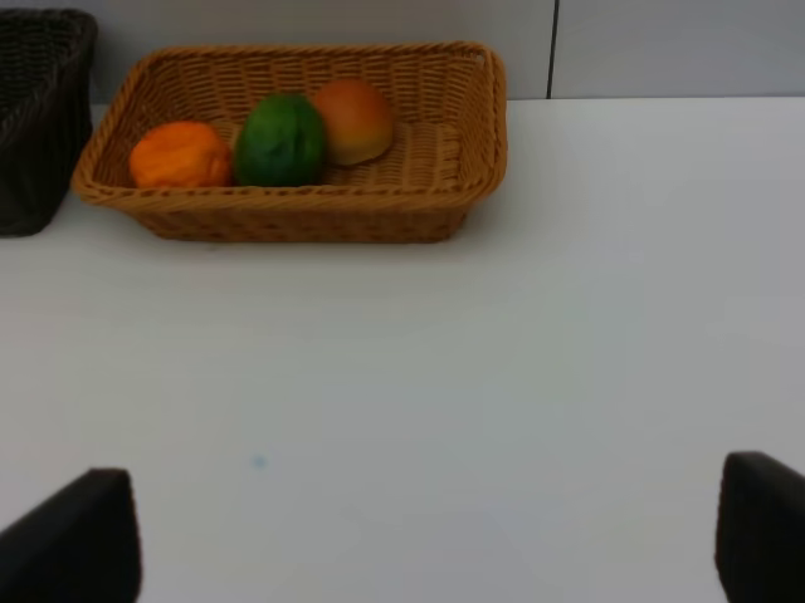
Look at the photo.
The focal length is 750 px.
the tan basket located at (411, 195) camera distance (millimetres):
481
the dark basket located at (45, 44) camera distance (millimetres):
614
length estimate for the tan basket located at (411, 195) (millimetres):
289
